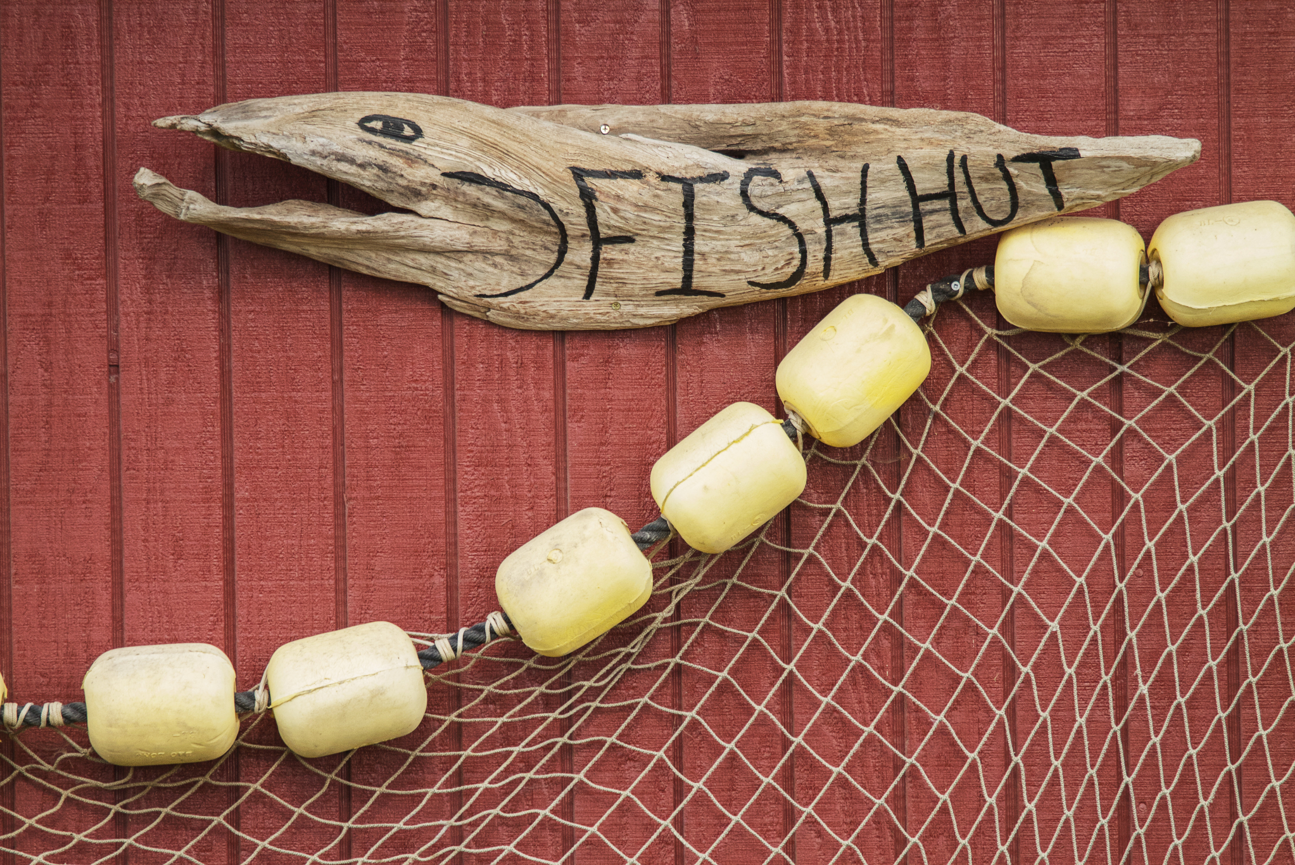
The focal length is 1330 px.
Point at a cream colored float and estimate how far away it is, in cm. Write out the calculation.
Location: (574, 581)
Edges: (512, 622), (634, 541)
Size in the image = √((634 − 512)² + (622 − 541)²) = 146 px
Real size ≈ 13.0 cm
Depth = focal length × real size ÷ size in the image = 1330 × 13.0 ÷ 146 = 118.4 cm
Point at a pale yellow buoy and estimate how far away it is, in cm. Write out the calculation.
Location: (346, 689)
Edges: (269, 706), (421, 671)
Size in the image = √((421 − 269)² + (706 − 671)²) = 156 px
Real size ≈ 13.8 cm
Depth = focal length × real size ÷ size in the image = 1330 × 13.8 ÷ 156 = 117.7 cm
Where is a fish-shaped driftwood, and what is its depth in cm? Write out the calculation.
Location: (648, 195)
Edges: (142, 195), (1199, 148)
Size in the image = √((1199 − 142)² + (195 − 148)²) = 1058 px
Real size ≈ 96.8 cm
Depth = focal length × real size ÷ size in the image = 1330 × 96.8 ÷ 1058 = 121.7 cm
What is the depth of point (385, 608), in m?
1.258
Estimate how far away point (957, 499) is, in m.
1.282
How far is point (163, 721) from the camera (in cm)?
116.1
